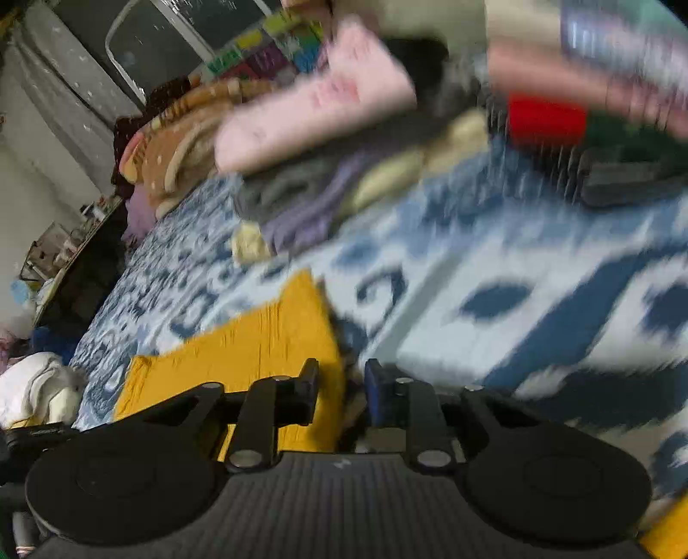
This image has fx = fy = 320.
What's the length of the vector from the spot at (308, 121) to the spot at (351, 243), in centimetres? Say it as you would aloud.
ten centimetres
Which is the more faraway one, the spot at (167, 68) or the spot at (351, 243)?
the spot at (167, 68)
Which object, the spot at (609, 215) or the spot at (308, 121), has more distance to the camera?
the spot at (308, 121)
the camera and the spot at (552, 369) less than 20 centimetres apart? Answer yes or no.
yes
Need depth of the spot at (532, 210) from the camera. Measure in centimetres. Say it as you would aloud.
sixteen centimetres
